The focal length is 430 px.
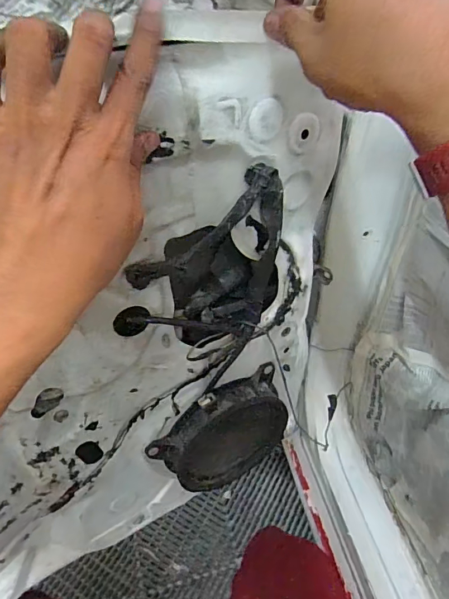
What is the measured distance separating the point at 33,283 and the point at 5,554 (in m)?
0.479

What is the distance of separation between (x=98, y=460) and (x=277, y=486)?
0.596 metres

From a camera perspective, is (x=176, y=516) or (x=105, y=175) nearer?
(x=105, y=175)

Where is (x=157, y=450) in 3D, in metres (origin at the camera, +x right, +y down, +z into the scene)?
(-0.079, 0.177, 0.502)

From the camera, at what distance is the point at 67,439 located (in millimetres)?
442

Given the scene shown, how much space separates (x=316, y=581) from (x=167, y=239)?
1.672 feet

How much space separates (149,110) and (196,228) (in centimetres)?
11.0

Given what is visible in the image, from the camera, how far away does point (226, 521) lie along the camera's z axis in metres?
0.927

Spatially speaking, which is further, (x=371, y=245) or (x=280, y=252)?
(x=371, y=245)

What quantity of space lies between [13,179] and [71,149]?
0.032 metres

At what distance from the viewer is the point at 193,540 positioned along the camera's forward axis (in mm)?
900

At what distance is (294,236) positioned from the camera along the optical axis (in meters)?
0.436

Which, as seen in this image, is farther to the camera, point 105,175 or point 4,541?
point 4,541

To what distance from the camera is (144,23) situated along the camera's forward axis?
24.4 centimetres

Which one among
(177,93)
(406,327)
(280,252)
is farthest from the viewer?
(406,327)

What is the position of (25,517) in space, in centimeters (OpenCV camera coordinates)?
(-23.1, 25.3, 49.6)

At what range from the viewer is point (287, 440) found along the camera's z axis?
31.17 inches

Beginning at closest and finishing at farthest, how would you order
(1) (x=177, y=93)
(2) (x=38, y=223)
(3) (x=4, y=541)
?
(2) (x=38, y=223)
(1) (x=177, y=93)
(3) (x=4, y=541)

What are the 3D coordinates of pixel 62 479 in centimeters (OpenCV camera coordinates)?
(-17.8, 19.8, 47.1)

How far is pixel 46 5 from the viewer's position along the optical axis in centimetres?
24.0

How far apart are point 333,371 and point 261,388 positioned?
0.742ft

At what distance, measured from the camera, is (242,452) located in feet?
1.818

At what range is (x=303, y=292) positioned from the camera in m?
0.473
